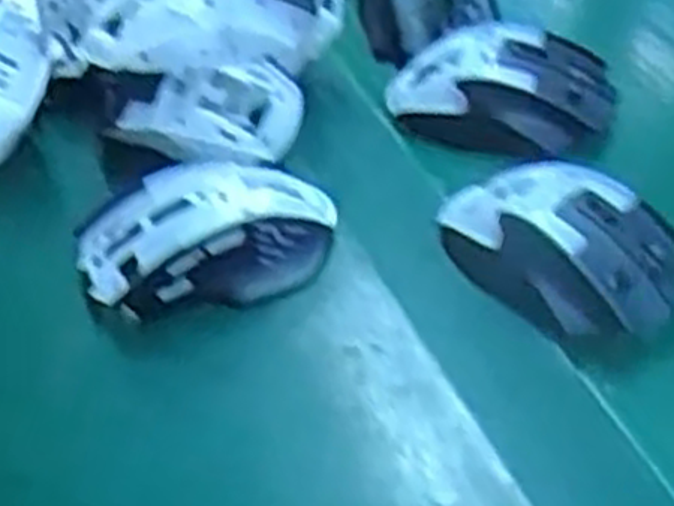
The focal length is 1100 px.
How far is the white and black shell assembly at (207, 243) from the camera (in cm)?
49.7
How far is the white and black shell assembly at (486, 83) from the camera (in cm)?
56.0
